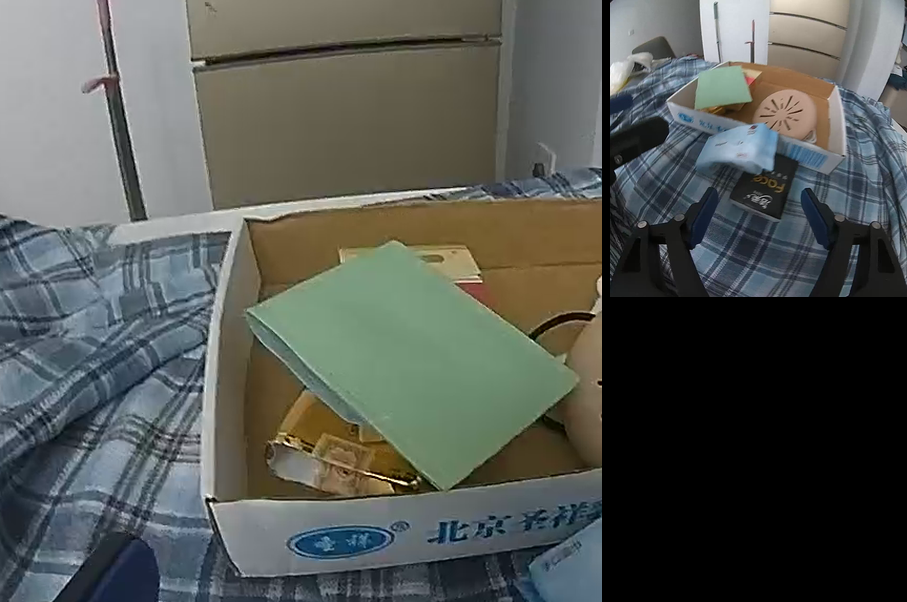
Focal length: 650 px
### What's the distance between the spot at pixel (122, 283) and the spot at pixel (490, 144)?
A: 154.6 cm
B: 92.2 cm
B: 92.2 cm

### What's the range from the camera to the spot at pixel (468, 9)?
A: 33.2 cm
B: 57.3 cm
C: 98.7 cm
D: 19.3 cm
C: 98.7 cm

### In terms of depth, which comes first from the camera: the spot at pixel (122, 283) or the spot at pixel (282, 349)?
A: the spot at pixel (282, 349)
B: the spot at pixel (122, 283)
A: the spot at pixel (282, 349)

